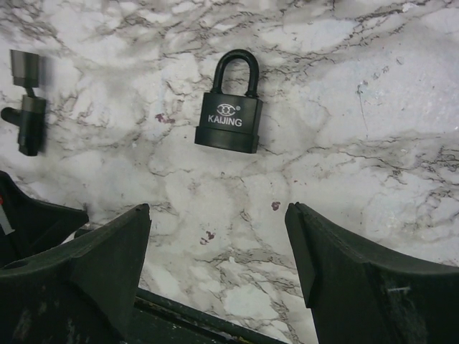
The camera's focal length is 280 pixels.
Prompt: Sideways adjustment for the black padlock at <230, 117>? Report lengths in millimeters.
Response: right 5mm

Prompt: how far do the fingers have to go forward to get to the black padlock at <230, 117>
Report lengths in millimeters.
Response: 112mm

